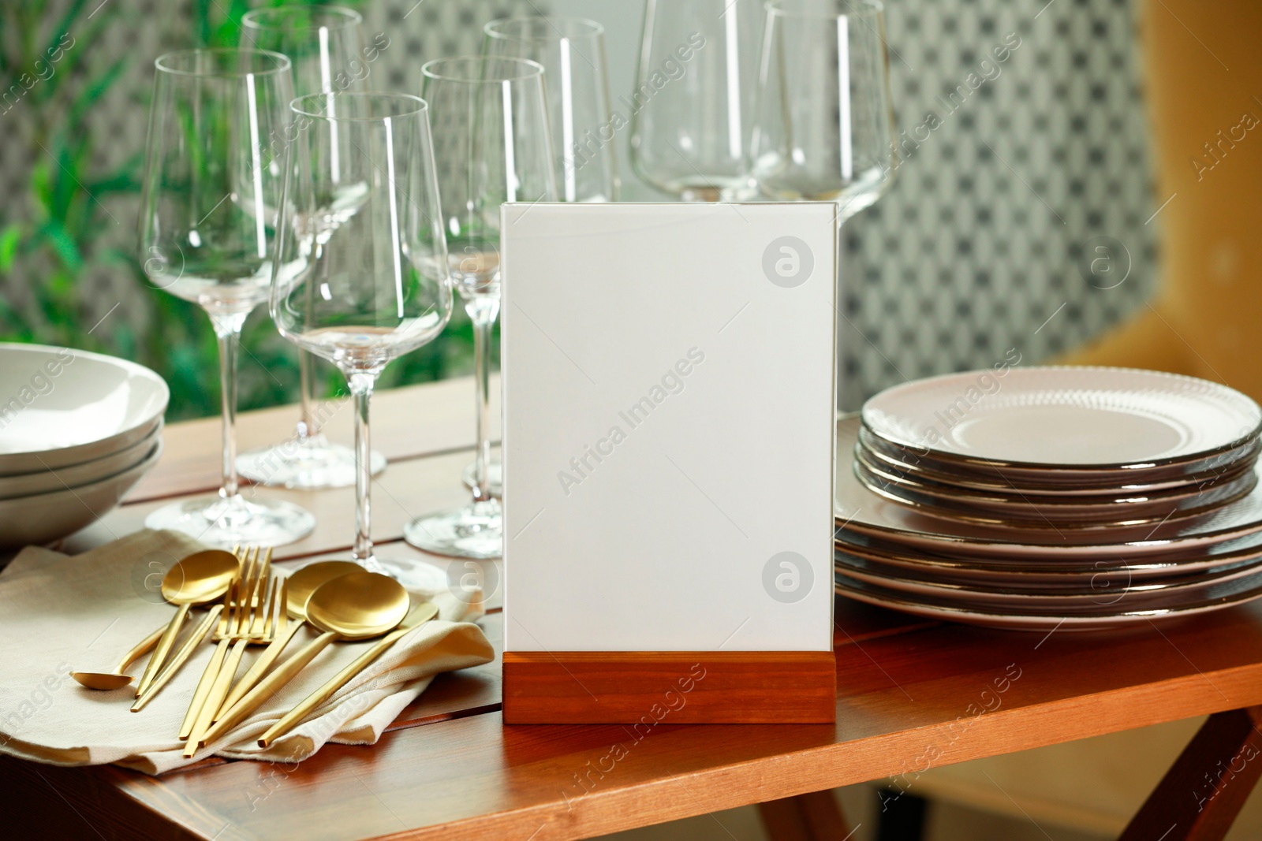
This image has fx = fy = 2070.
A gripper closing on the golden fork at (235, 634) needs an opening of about 2.2 centimeters.
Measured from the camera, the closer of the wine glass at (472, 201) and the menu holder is the menu holder.
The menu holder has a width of 13.7 centimeters.
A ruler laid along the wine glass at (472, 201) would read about 25.2 centimeters.
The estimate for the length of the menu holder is 21.7 centimeters.
